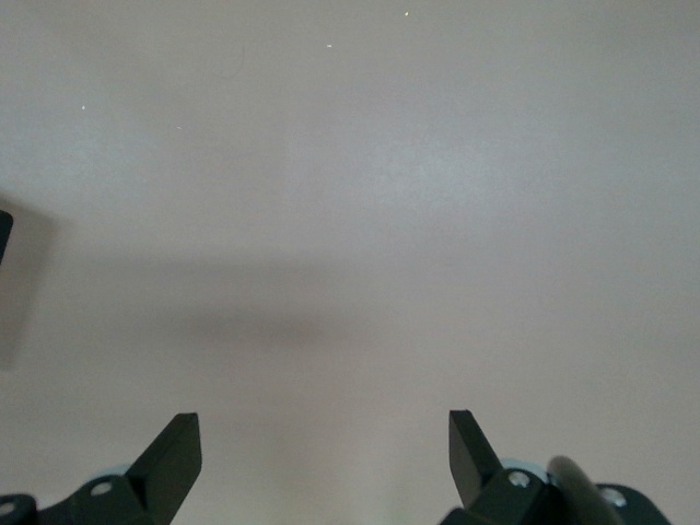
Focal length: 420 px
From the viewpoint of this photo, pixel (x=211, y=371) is 64.4 centimetres away.
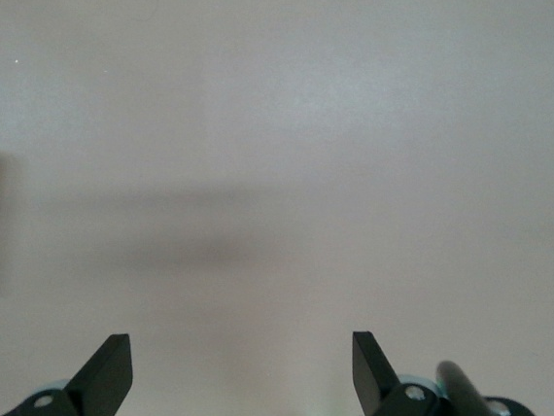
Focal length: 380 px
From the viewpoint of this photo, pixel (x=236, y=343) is 65.2 centimetres away.
